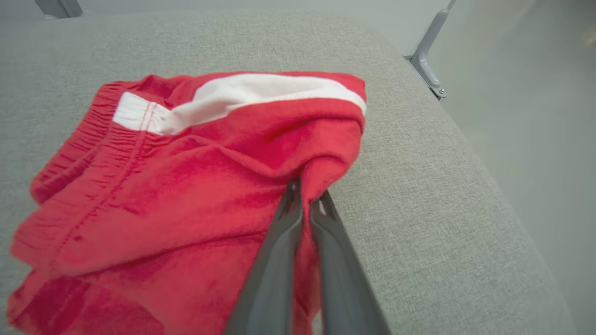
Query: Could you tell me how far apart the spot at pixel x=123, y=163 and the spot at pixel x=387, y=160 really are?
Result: About 0.183 m.
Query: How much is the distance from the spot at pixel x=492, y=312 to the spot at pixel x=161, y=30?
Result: I'd say 0.376 m.
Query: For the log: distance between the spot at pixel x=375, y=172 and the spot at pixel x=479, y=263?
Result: My estimate is 0.096 m.
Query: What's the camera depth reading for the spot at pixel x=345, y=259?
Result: Estimated at 0.065 m.
